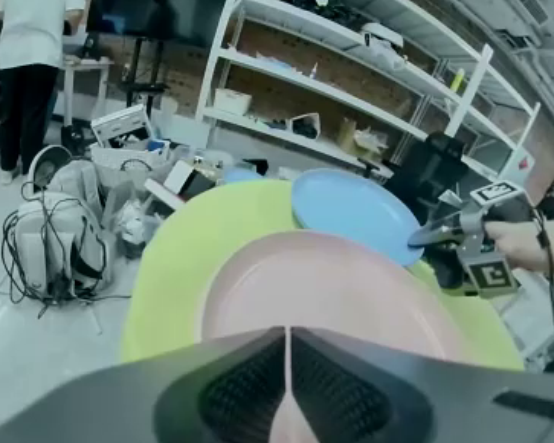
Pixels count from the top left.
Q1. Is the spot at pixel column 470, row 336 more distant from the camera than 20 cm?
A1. yes

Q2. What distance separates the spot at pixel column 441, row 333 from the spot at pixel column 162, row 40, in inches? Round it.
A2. They're about 86 in apart.

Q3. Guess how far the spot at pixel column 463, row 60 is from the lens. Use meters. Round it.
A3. It's roughly 1.47 m from the lens.

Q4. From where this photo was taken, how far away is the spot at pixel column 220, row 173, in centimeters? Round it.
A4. Estimated at 135 cm.

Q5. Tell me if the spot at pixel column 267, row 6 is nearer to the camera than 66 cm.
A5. no

